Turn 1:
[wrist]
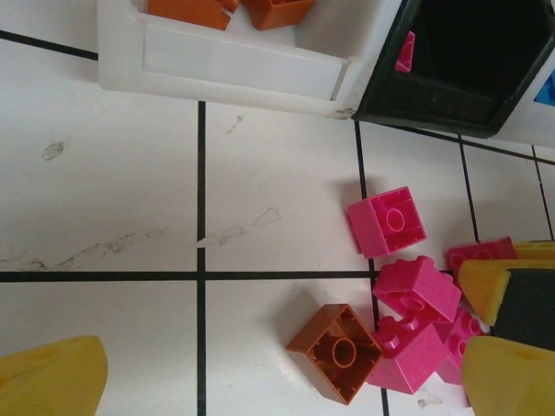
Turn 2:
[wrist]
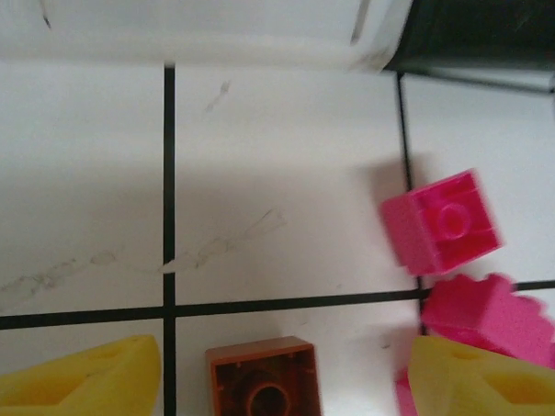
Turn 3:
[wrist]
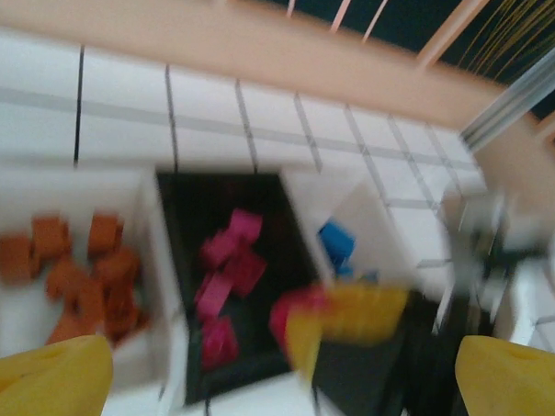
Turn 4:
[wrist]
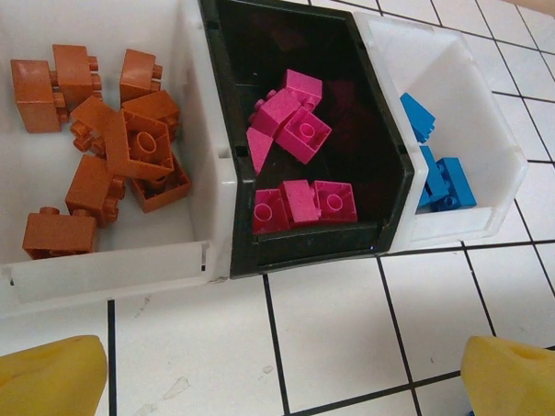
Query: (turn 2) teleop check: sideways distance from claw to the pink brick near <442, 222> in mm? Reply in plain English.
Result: The horizontal offset in the image from the tool tip to the pink brick near <442, 222> is 60 millimetres to the right.
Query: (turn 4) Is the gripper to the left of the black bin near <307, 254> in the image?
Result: yes
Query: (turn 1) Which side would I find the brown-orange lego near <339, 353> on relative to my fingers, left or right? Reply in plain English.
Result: With the gripper as reference, the brown-orange lego near <339, 353> sits to the right.
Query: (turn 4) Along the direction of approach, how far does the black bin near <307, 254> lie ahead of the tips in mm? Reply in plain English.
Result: Ignoring sideways offset, the black bin near <307, 254> is ahead of the fingertips along the gripper's axis by 131 millimetres.
